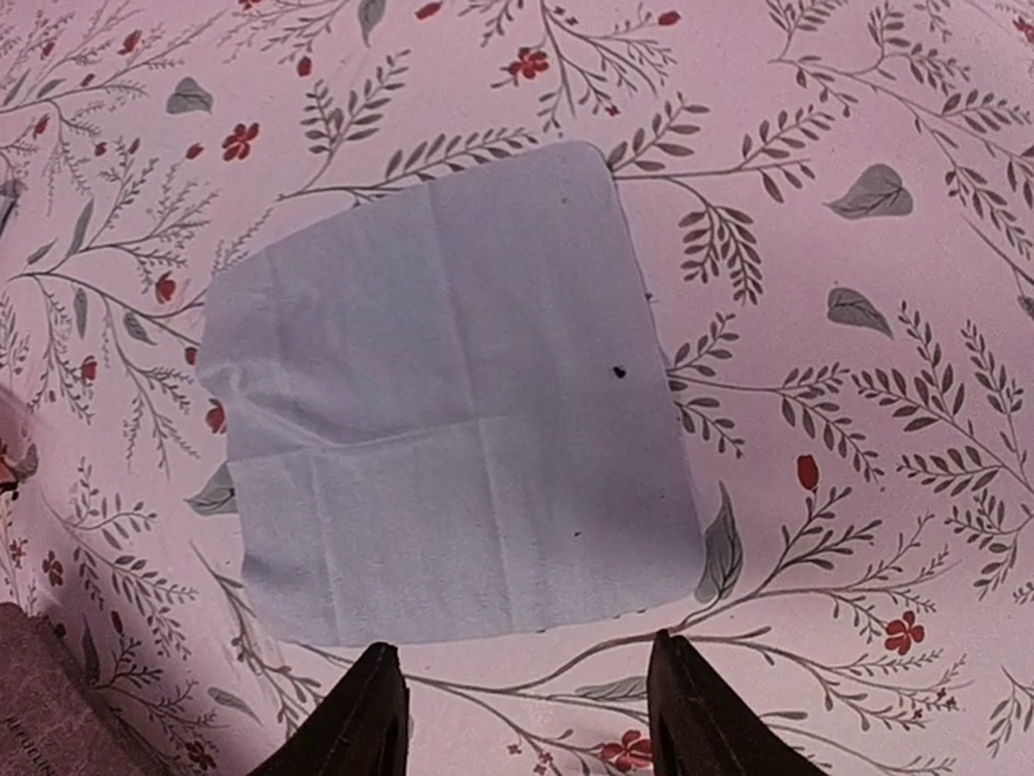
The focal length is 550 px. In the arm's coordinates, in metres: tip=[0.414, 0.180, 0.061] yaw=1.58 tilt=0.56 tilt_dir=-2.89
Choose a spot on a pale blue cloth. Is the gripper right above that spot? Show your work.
Pale blue cloth: at (449, 468)
Going straight down, the gripper lands at: (553, 594)
Error right in the picture ~ -0.028 m
Error up in the picture ~ 0.035 m
Picture right, in the arm's axes = (cos(yaw), sin(yaw)) = (cos(1.58), sin(1.58)) = (-0.009, 1.000)
Picture up, in the arm's axes = (-sin(yaw), cos(yaw)) = (-1.000, -0.009)
Move = error right * picture right + error up * picture up = -0.028 * (-0.009, 1.000) + 0.035 * (-1.000, -0.009) = (-0.035, -0.028) m
New position = tip + move = (0.414, 0.180) + (-0.035, -0.028) = (0.379, 0.152) m
Length of the move = sqrt((-0.035)**2 + (-0.028)**2) = 0.045 m
Lined up (within 0.02 m)? 0.045 >= 0.02, so no
